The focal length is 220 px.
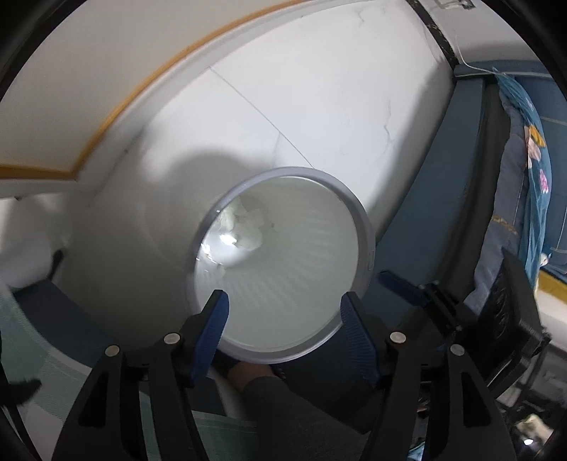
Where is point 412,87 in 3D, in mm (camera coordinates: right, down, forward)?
(394, -468, 448)

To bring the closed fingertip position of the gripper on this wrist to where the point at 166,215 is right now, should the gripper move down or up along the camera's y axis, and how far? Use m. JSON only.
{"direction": "up", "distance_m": 0.076}

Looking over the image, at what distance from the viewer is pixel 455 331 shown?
14.0 cm

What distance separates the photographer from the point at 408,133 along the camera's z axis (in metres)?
0.466

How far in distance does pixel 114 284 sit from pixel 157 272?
8.9 centimetres

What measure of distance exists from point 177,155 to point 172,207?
8.2 centimetres

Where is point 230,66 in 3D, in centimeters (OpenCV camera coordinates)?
(-8.8, -29.7, 27.5)

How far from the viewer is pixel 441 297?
6.96 inches

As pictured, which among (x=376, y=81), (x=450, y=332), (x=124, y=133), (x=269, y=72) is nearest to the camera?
(x=450, y=332)

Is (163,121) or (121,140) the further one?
(163,121)

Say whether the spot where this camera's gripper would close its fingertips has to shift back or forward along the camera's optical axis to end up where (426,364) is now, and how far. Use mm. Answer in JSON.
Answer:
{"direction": "back", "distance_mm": 75}

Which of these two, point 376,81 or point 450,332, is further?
point 376,81

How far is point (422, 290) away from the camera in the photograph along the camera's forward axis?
0.590 feet

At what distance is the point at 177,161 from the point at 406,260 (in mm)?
472

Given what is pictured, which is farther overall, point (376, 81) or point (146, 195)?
point (376, 81)

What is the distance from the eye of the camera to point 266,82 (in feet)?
1.019

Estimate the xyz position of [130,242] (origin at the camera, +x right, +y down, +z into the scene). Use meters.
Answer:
(-0.245, 0.001, 0.291)

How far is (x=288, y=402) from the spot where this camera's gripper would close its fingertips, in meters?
0.195

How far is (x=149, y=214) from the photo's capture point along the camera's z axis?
11.65 inches

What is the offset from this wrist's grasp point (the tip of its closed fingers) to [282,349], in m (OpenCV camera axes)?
(0.001, 0.079, 0.081)

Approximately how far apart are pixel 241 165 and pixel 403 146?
1.373ft

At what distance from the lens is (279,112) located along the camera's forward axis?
0.336 m

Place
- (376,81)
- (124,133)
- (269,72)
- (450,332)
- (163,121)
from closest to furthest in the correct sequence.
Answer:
(450,332) → (124,133) → (163,121) → (269,72) → (376,81)

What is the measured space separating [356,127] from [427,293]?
0.368m

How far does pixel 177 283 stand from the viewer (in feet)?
1.099

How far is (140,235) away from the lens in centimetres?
29.6

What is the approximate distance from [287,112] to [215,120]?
128 millimetres
